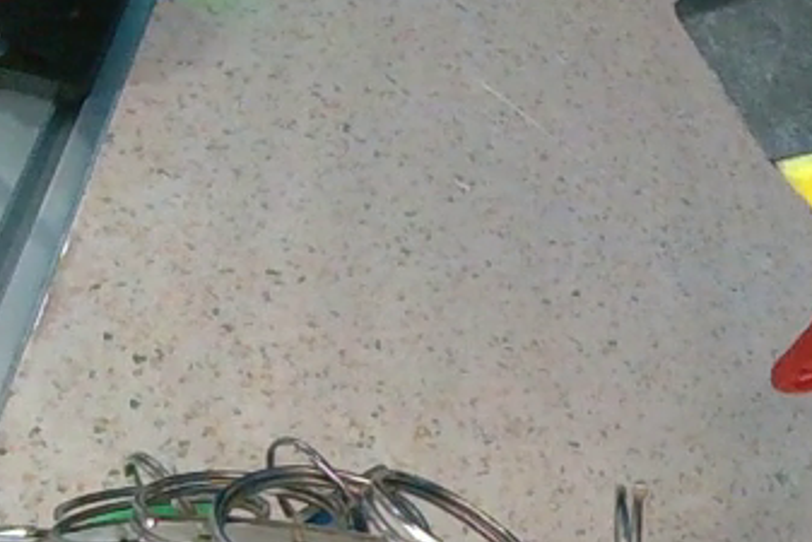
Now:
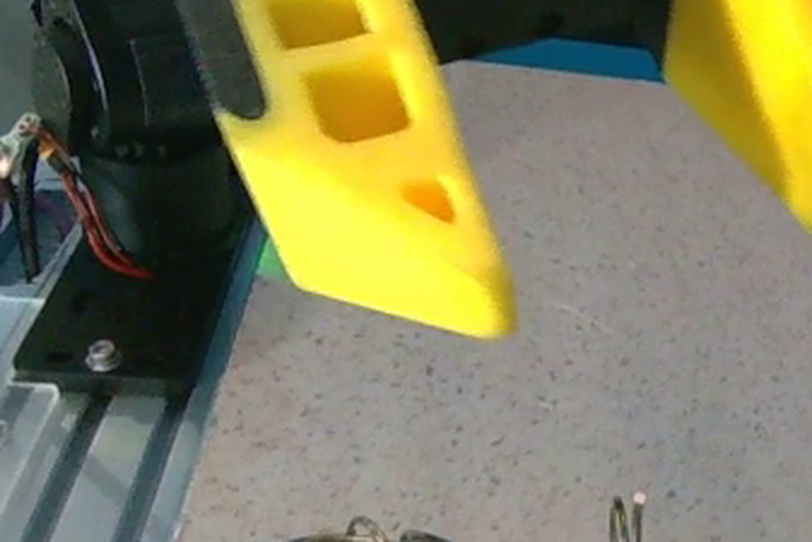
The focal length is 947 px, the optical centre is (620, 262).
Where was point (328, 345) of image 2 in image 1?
[240, 80]
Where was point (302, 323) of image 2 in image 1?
[212, 51]
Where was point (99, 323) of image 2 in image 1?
out of view
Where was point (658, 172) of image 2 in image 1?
out of view
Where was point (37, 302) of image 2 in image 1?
out of view
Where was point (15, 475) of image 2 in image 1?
out of view
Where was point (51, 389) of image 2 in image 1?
out of view
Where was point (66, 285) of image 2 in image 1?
out of view
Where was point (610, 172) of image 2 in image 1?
out of view
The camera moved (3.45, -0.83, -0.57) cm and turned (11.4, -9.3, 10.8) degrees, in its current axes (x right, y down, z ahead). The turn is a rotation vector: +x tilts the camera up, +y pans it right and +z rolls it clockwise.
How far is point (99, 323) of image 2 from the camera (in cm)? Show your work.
In image 1: out of view, so can't triangulate
Depth by eye ≈ 40.1 cm
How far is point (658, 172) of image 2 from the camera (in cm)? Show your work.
In image 1: out of view, so can't triangulate
Depth by eye ≈ 60.6 cm
